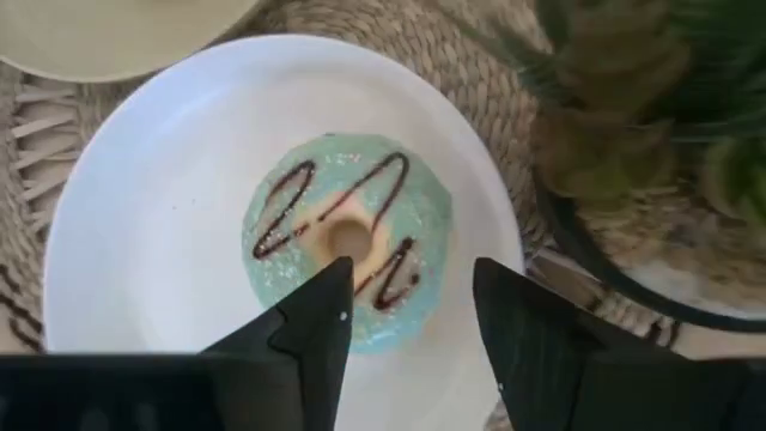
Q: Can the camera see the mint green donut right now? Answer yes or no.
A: Yes.
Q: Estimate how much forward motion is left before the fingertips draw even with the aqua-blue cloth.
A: Not found.
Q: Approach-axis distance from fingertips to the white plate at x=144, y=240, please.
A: ~71 mm.
